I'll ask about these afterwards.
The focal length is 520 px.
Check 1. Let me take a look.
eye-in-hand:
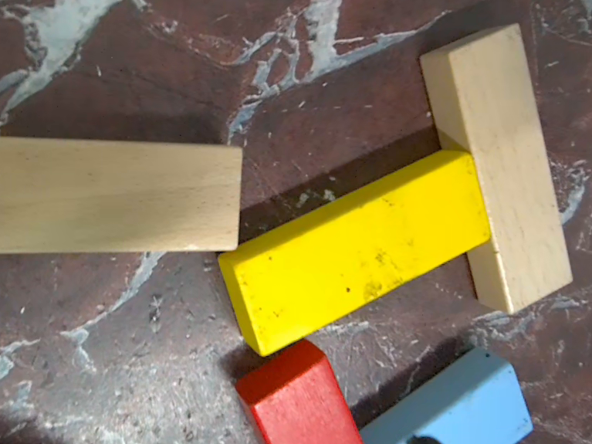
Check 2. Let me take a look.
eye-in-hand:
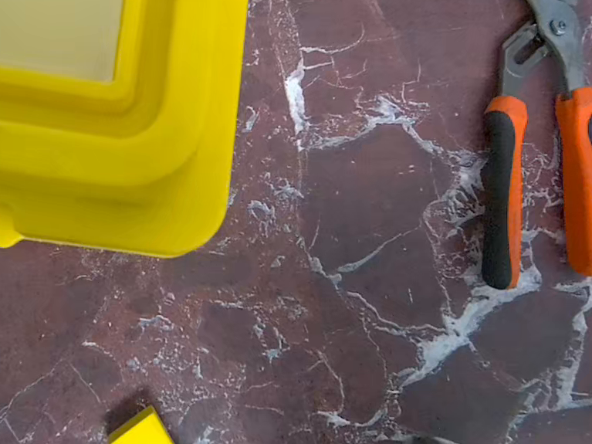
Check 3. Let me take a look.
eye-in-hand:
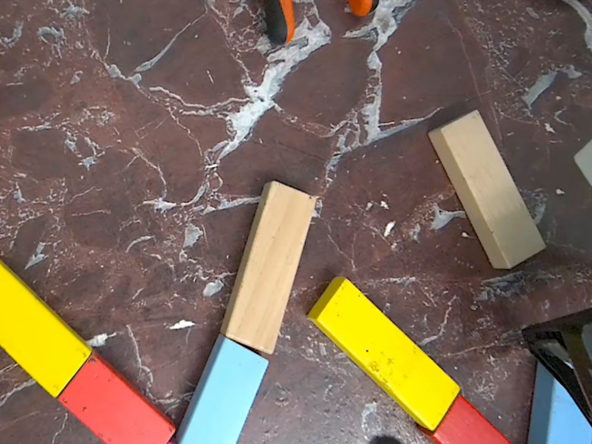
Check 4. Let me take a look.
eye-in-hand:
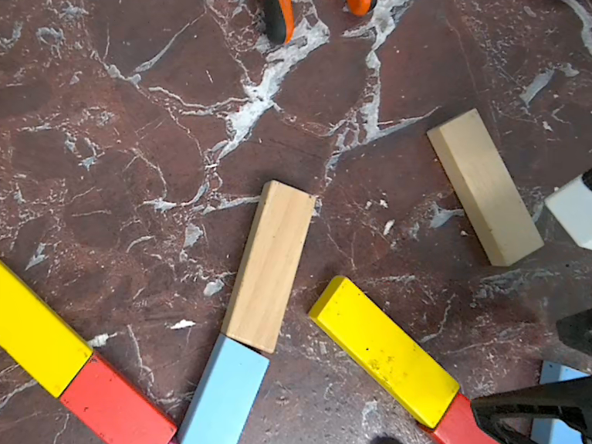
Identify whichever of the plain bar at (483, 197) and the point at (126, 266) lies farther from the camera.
The plain bar at (483, 197).

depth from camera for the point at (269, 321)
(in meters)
0.313 meters.

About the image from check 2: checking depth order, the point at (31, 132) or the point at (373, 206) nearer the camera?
The point at (31, 132).

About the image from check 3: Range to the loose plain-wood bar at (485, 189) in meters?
0.370 meters.

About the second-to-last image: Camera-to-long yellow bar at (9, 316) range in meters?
0.257 meters.

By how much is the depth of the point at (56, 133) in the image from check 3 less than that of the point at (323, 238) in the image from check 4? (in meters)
0.061 meters.

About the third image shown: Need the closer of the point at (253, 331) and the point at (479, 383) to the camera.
The point at (253, 331).

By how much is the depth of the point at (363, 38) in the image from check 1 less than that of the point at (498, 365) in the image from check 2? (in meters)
0.186 meters.

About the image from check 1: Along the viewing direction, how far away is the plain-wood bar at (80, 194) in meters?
0.133 meters.

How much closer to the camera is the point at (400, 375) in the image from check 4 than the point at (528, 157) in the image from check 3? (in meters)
0.061 meters.

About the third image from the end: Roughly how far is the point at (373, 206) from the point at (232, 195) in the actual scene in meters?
0.089 meters.

